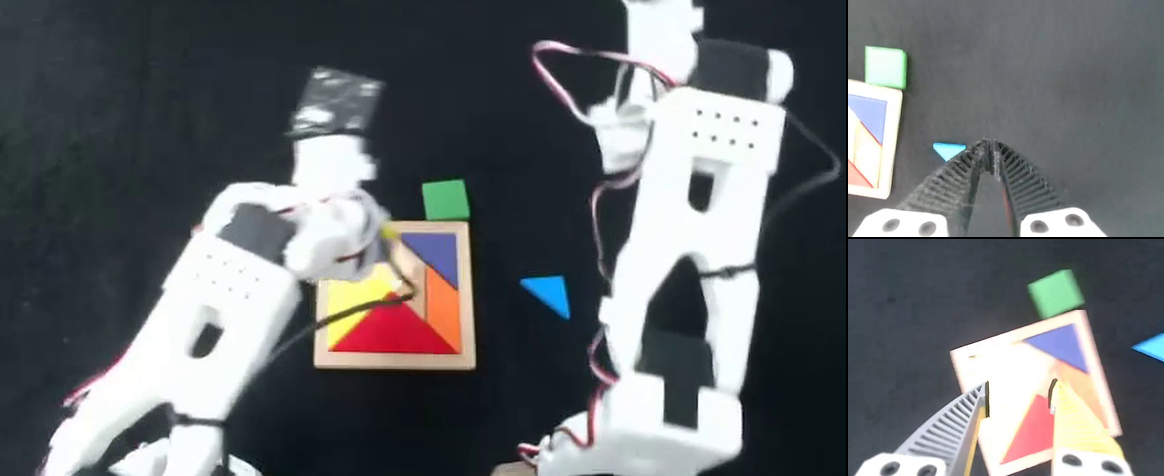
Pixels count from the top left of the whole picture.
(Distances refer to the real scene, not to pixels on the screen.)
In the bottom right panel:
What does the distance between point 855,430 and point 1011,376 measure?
0.146 metres

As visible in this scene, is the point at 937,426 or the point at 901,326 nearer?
the point at 937,426

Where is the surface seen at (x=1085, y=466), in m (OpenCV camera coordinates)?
(0.026, 0.034, 0.069)

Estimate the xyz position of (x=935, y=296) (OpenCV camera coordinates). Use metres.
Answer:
(-0.060, -0.053, 0.207)

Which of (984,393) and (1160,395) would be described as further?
(1160,395)

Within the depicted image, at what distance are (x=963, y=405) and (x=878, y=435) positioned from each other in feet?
0.440

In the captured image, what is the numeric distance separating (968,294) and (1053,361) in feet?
0.329

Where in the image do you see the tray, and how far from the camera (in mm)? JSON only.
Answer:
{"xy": [964, 362], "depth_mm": 204}

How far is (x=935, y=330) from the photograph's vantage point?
206mm

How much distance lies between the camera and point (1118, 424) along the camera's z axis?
0.210 metres

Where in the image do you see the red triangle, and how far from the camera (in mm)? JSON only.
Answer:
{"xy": [1031, 429], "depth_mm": 204}

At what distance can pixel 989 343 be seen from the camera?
20.6 cm

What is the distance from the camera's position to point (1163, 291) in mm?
217

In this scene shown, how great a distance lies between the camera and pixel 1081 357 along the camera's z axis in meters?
0.208

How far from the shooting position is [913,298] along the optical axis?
0.206 meters

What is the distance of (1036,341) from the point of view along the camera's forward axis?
207 mm

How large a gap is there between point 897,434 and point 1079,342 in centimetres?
18.4

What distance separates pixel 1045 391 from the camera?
0.206m

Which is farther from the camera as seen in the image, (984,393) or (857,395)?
(857,395)
